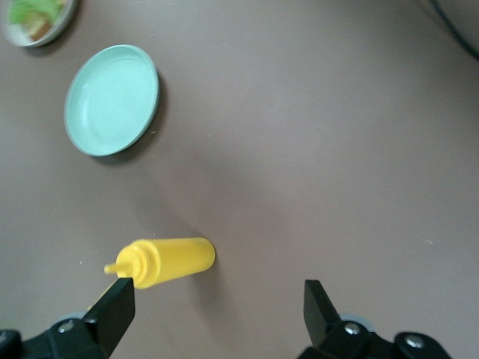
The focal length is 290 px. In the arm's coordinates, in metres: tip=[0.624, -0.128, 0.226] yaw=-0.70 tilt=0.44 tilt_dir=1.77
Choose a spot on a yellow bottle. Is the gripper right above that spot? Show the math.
Yellow bottle: pixel (168, 262)
Spot straight below the gripper: (292, 250)
Offset right in the image: about -0.110 m
Offset up in the image: about -0.004 m
Image right, in the arm's axes = (cos(yaw), sin(yaw)) = (cos(-0.70), sin(-0.70)) = (0.765, -0.644)
Image up, in the arm's axes = (-sin(yaw), cos(yaw)) = (0.644, 0.765)
Move = offset right * image right + offset up * image up = -0.110 * (0.765, -0.644) + (-0.004) * (0.644, 0.765) = (-0.087, 0.068) m
New position = tip + move = (0.624, -0.128) + (-0.087, 0.068) = (0.537, -0.060) m
Length of the move = sqrt((-0.087)^2 + 0.068^2) = 0.110 m
Lined up (within 0.02 m)? 0.110 >= 0.02, so no
